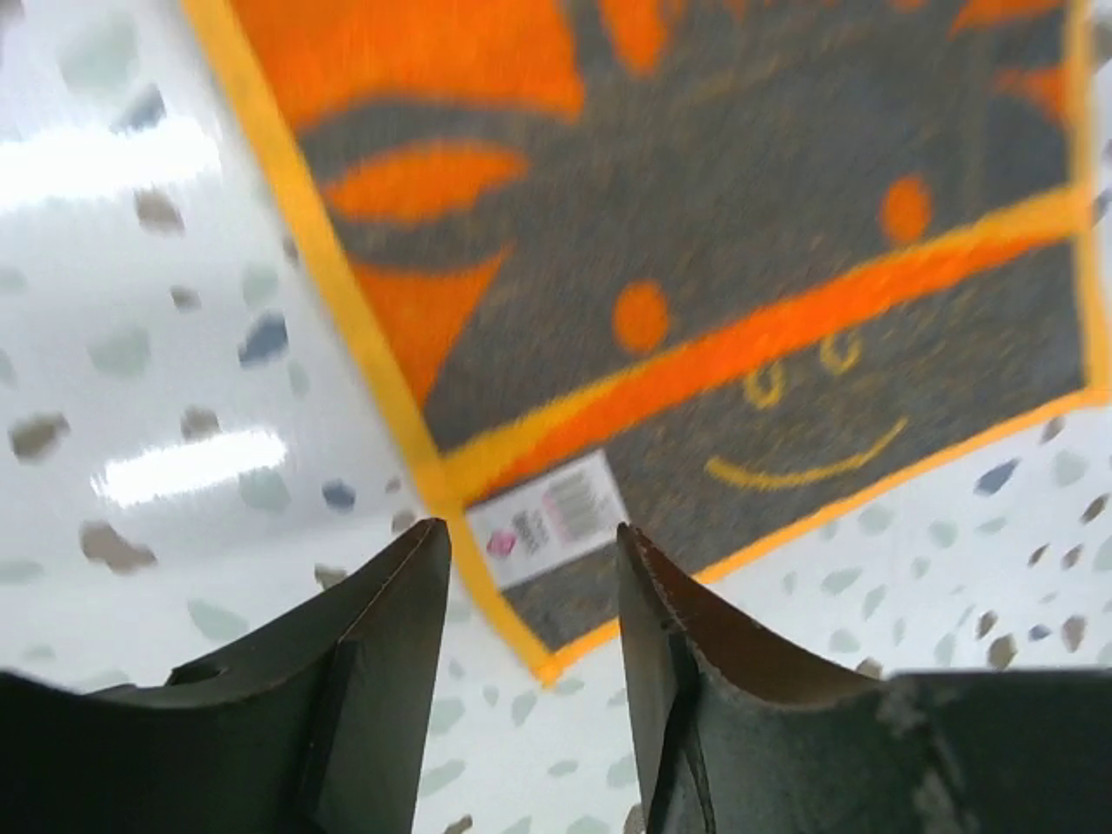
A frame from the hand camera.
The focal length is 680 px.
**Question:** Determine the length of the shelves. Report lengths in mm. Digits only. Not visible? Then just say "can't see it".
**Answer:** can't see it

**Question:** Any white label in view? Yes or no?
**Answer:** yes

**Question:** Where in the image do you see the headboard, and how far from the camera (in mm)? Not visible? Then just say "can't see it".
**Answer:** can't see it

